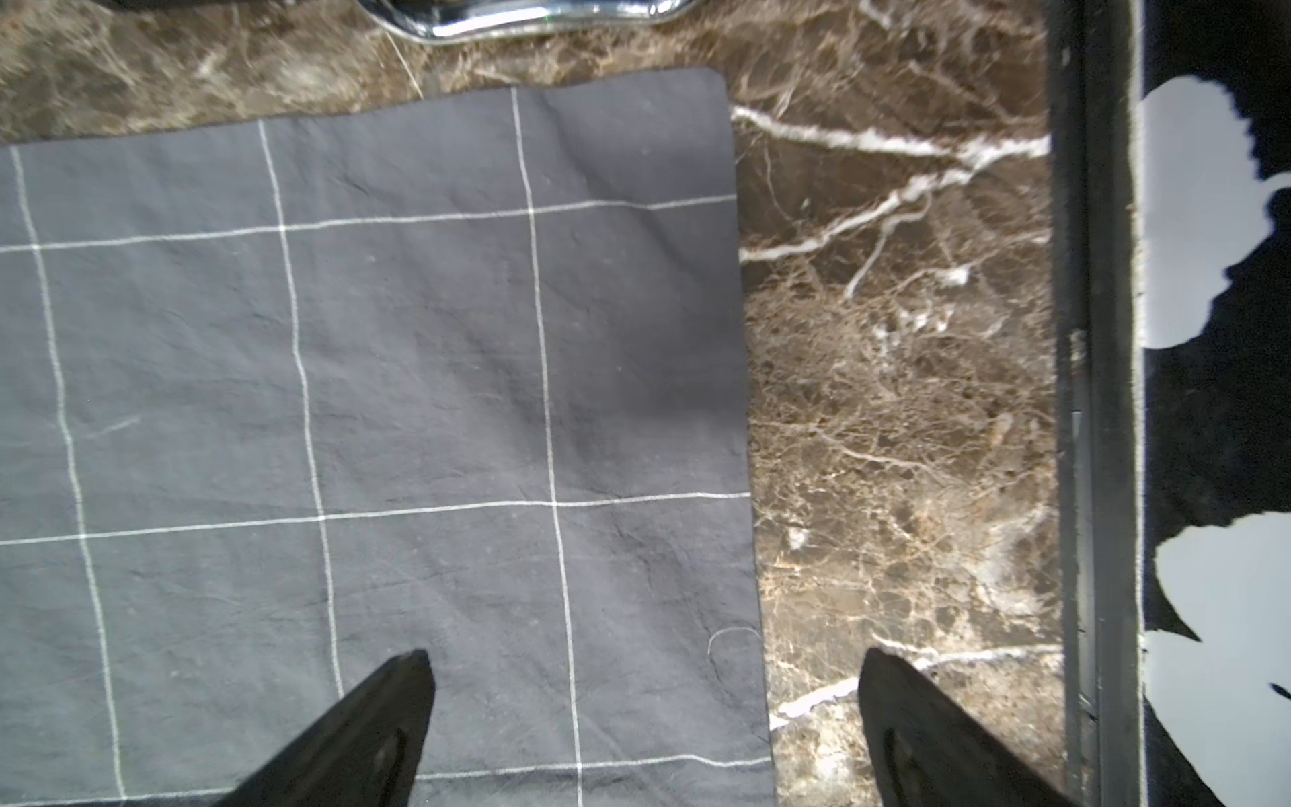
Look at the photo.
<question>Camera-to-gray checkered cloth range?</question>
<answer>170 mm</answer>
